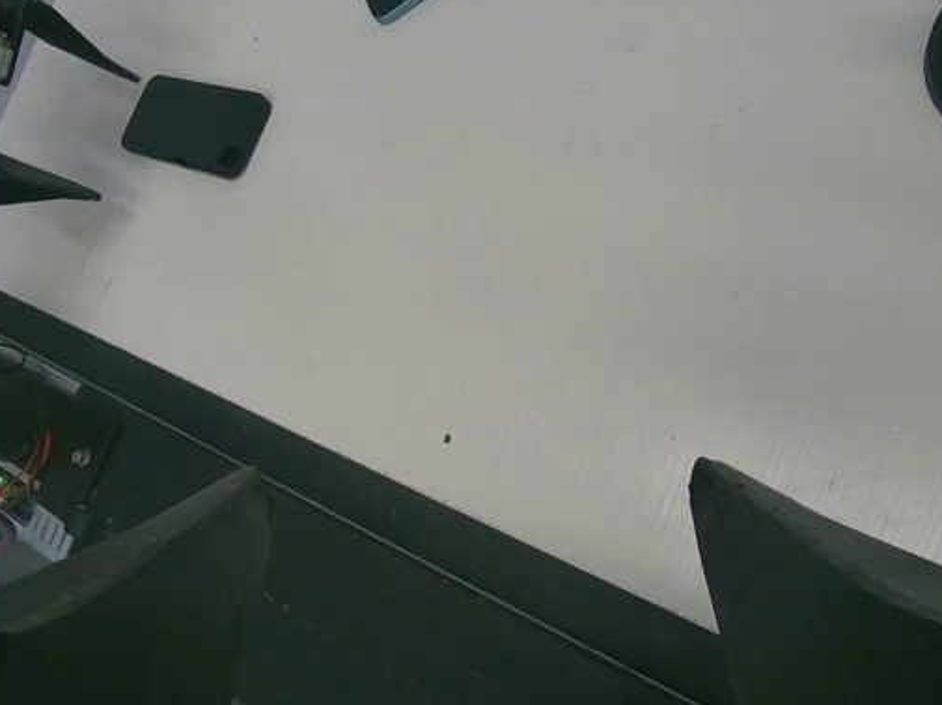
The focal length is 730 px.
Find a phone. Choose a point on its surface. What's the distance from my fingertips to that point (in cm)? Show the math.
Where the fingertips would meet: at (480, 476), depth: about 14.9 cm
Phone: at (189, 124), depth: about 58.4 cm
Forward = object depth - fingertip depth = 58.4 - 14.9 = 43.5 cm
Right of the fingertips: about -23.9 cm
Down from the fingertips: about -23.2 cm
Distance = sqrt(forward^2 + right^2 + down^2) = sqrt(43.5^2 + (-23.9)^2 + (-23.2)^2) = 54.8 cm
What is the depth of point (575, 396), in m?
0.410
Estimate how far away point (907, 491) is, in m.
0.335
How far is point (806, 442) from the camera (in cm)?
35.7
